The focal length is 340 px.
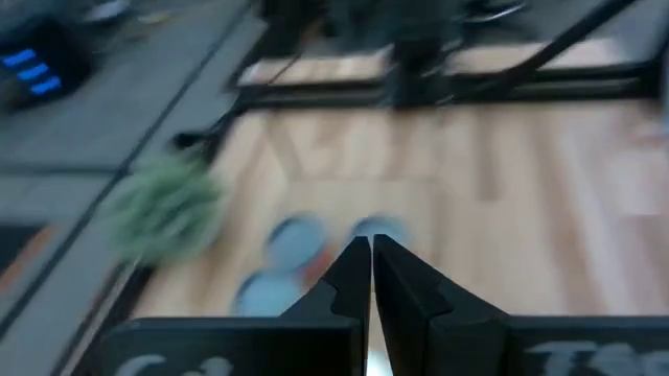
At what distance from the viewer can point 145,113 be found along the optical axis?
2.58 metres

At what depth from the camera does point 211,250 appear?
51.1cm

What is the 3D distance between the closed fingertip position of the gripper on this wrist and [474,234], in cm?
38.1

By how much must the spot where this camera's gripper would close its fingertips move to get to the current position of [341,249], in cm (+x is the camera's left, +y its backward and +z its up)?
(0.6, -32.0, -5.4)

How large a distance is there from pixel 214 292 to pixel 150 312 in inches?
3.68

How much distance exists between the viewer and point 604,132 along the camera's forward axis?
51.8 cm

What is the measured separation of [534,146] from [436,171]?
15.9 centimetres

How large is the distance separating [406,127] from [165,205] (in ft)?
1.33

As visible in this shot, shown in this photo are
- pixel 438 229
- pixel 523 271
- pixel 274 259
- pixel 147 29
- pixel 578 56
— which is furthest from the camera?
pixel 147 29

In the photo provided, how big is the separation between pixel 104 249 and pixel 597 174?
2.06 metres

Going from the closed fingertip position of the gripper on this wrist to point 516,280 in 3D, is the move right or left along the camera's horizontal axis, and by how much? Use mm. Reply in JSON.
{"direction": "right", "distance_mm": 203}

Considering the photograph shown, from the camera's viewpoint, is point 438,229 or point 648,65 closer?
point 438,229

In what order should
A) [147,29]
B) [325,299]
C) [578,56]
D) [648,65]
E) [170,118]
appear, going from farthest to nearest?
[147,29] > [170,118] > [578,56] > [648,65] > [325,299]

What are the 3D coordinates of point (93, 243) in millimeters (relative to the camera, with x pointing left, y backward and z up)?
(1302, -1786, -279)

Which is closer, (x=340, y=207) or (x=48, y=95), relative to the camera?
(x=340, y=207)

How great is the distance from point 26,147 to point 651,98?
11.691 ft

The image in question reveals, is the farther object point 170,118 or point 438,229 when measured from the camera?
point 170,118

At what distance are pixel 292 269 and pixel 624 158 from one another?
494mm

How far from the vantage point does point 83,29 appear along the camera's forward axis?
3.33 meters

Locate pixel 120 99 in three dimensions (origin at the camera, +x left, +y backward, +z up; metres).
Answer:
(1.822, -2.814, 0.771)

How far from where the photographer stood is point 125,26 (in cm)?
372.1

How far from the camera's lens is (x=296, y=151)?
2.030ft

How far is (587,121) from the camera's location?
0.54m

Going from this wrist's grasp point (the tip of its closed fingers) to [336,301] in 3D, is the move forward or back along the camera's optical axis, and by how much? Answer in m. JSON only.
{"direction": "back", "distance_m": 0.046}

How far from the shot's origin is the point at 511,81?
58.0 cm

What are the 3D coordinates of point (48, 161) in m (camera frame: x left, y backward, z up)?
(2.086, -2.415, 0.218)

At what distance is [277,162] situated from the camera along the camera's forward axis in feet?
2.00
